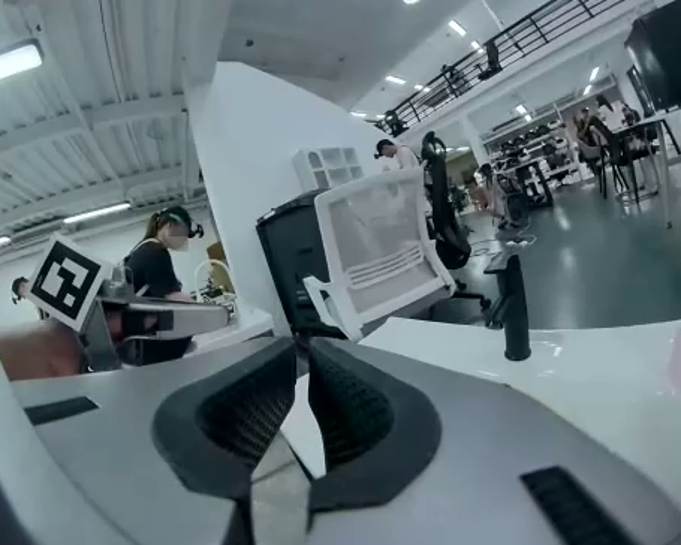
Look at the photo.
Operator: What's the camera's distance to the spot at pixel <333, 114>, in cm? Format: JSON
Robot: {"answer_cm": 316.7}
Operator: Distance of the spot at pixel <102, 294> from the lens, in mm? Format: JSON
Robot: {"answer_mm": 136}
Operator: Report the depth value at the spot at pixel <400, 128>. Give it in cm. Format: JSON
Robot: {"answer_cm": 573.3}
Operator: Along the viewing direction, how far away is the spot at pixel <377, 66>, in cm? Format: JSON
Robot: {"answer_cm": 474.1}
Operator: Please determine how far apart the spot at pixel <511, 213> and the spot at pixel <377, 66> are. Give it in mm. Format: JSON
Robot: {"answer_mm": 5398}
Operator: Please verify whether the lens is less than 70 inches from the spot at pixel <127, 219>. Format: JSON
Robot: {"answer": false}
